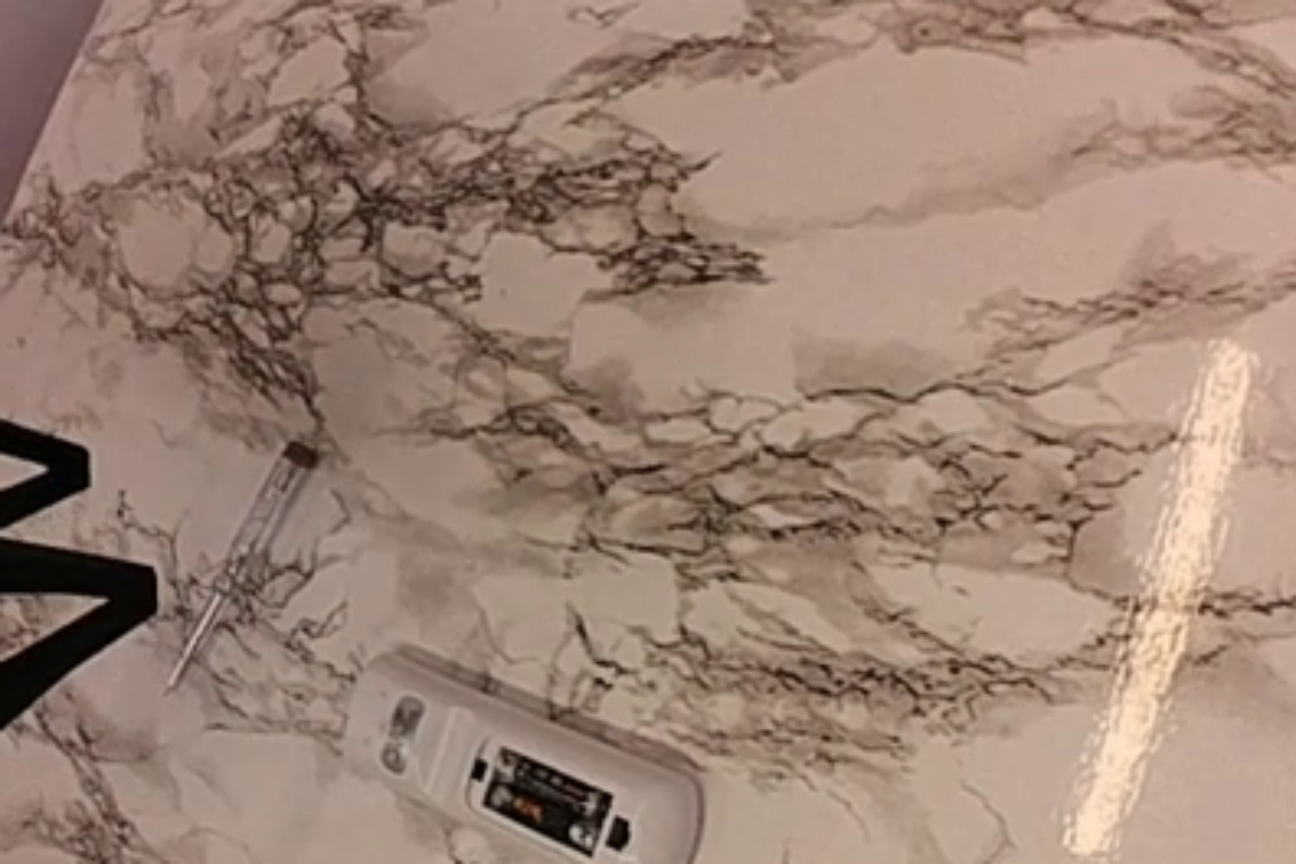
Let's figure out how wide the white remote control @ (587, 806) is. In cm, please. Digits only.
4.3
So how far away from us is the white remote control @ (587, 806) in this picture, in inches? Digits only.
13.7
